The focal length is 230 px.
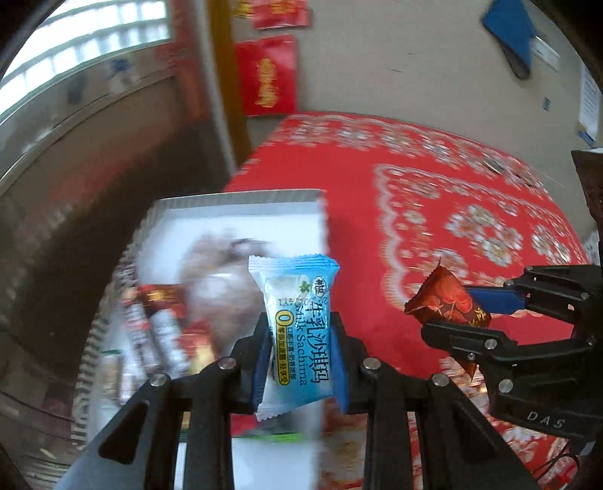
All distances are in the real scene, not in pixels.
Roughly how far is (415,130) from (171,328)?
669mm

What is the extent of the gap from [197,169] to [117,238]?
0.304 meters

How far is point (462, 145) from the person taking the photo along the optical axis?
0.458 metres

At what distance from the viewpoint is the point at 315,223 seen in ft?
0.886

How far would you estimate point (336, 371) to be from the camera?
8.5 cm

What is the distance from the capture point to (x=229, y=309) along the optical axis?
0.152 metres

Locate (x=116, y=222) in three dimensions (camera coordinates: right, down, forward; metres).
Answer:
(-0.338, -0.068, 0.329)

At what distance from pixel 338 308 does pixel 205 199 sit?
20.4 cm

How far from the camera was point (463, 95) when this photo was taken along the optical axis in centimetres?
40.9

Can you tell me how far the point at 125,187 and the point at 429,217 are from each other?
1.699ft

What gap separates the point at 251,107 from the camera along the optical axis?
588 millimetres

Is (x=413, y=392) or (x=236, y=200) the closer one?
(x=413, y=392)

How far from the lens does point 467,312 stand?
11.0cm

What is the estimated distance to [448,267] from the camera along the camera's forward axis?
22.6cm

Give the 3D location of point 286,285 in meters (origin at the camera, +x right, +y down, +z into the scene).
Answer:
(-0.006, 0.013, 0.114)

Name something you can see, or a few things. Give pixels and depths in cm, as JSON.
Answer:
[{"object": "white ridged tray", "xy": [233, 197], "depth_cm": 26.5}, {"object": "light blue milk sachima packet", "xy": [297, 323], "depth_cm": 10.6}, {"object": "red packet", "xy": [444, 297], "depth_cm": 11.6}]

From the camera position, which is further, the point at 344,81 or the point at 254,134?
the point at 254,134
